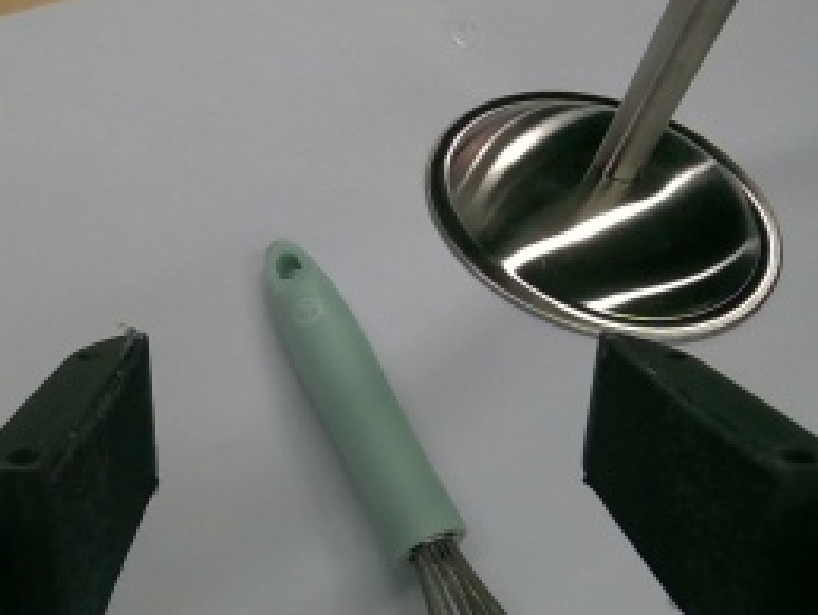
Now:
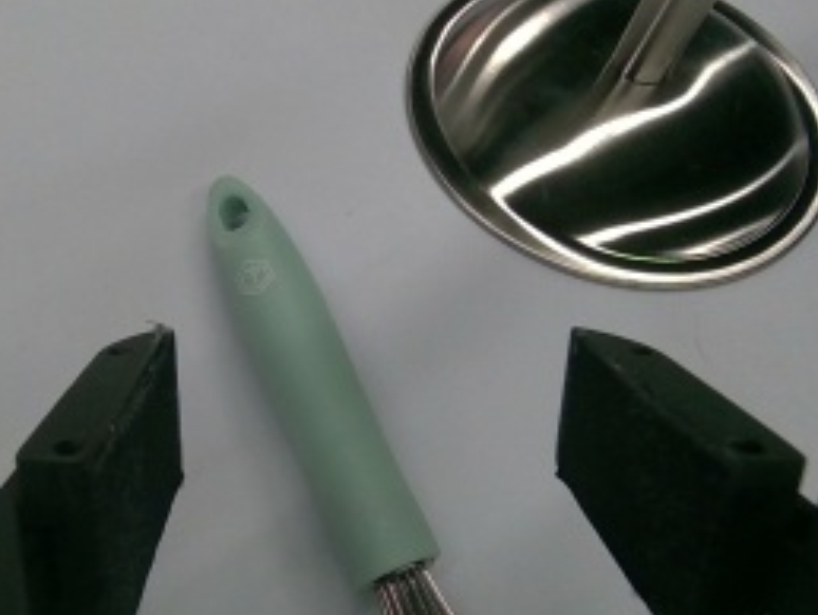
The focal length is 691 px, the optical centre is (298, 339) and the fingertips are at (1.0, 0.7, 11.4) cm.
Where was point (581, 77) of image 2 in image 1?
[572, 176]
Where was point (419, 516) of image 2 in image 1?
[446, 496]
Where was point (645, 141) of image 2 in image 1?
[627, 228]
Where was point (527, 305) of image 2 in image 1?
[537, 349]
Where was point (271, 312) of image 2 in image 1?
[320, 339]
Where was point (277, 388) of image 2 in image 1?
[325, 399]
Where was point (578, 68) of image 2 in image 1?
[569, 170]
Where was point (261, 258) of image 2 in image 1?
[313, 298]
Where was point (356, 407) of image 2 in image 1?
[393, 411]
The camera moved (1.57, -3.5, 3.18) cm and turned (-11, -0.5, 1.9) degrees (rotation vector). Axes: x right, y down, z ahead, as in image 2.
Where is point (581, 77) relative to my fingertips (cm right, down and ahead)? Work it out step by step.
Match in image 1: (572, 176)
Lens distortion: small
Without the rotation = (572, 176) rotated by (11, 0.5, -1.9) degrees = (590, 16)
Shift in y = 16 - 77 = -61 px
Pixels from centre = 16 - 339 = -323 px
Depth = (focal length × move down - pixels from centre × move ahead) / shift = (691 × (-3.5) - (-323) × 3.18) / (-61) = (-2418.5 - (-1027.14)) / (-61) = -1391.36 / (-61) = 22.8 cm
Right of the camera = (x - centre x) × depth / focal length = (581 - 298) × 22.8 / 691 = 9.3 cm
Down from the camera = (y - centre y) × depth / focal length = (77 - 339) × 22.8 / 691 = -8.6 cm
From the fingertips = (right, down, depth) - fingertips = (9.3, -8.6, 22.8) - (1.0, 0.7, 11.4) = (8.3, -9.3, 11.4) cm
Is that point where the fingertips would close? no
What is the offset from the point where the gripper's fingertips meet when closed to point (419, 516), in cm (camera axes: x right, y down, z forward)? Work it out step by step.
Match in image 1: (446, 496)
Lens distortion: small
Without the rotation = (446, 496) rotated by (11, 0.5, -1.9) degrees = (452, 356)
Shift in y = 356 - 516 = -160 px
Pixels from centre = 356 - 339 = 17 px
Depth = (focal length × move down - pixels from centre × move ahead) / shift = (691 × (-3.5) - 17 × 3.18) / (-160) = (-2418.5 - 54.06) / (-160) = -2472.56 / (-160) = 15.5 cm
Right of the camera = (x - centre x) × depth / focal length = (419 - 298) × 15.5 / 691 = 2.7 cm
Down from the camera = (y - centre y) × depth / focal length = (516 - 339) × 15.5 / 691 = 4.0 cm
From the fingertips = (right, down, depth) - fingertips = (2.7, 4.0, 15.5) - (1.0, 0.7, 11.4) = (1.7, 3.3, 4.1) cm
Is that point where the fingertips would close? no
